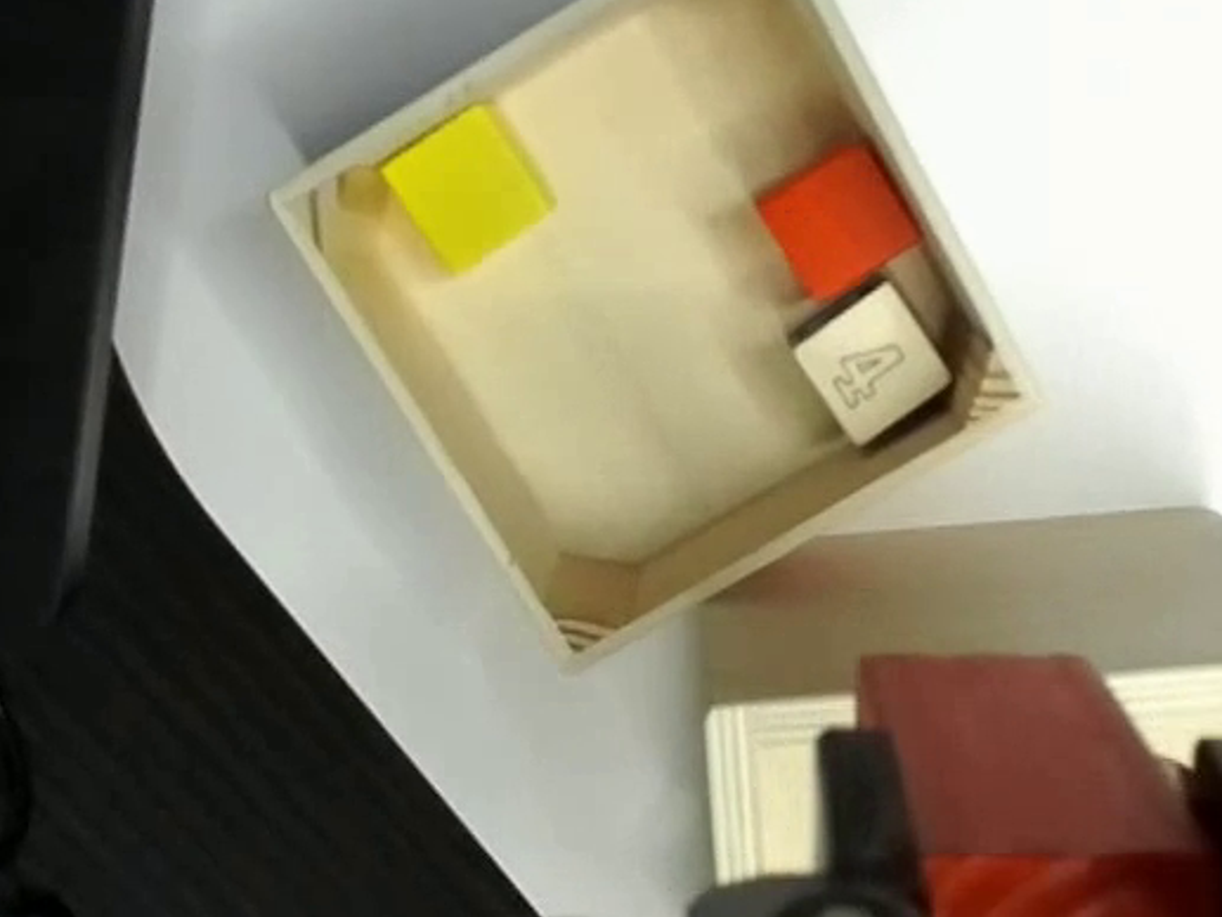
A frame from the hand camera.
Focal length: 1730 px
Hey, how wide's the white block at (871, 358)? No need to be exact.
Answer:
To grasp the white block at (871, 358), the gripper must open about 3 cm.
